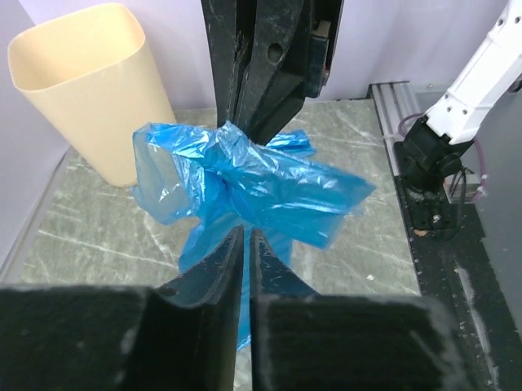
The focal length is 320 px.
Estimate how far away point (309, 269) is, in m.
0.535
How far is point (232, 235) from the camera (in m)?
0.130
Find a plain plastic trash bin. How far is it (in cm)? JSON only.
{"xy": [82, 65], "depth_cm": 61.6}
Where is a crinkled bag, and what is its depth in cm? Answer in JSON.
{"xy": [213, 175], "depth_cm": 16.4}
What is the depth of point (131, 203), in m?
0.646
